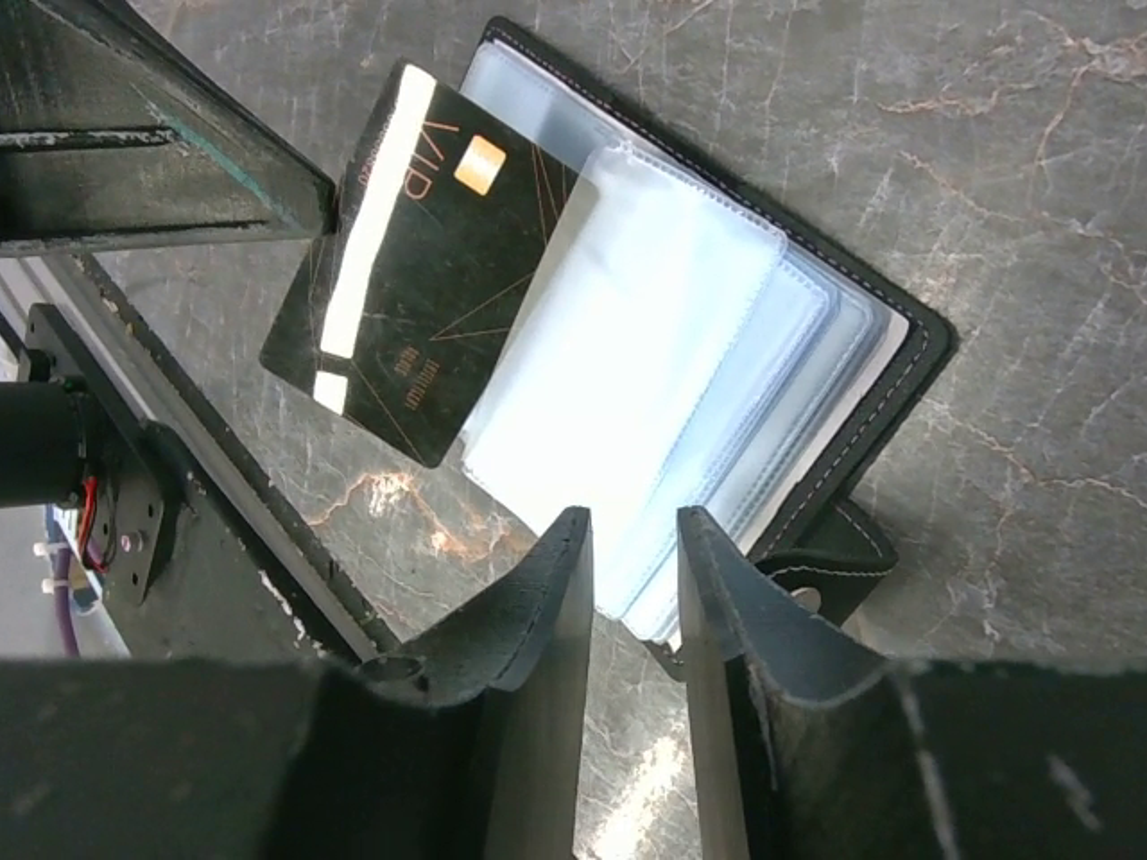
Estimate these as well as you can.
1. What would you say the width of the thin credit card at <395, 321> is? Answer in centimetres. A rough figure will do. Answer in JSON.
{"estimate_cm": 5}
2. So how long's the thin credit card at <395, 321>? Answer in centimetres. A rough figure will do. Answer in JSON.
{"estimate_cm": 8}
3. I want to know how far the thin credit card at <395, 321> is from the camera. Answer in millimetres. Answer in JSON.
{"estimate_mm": 188}
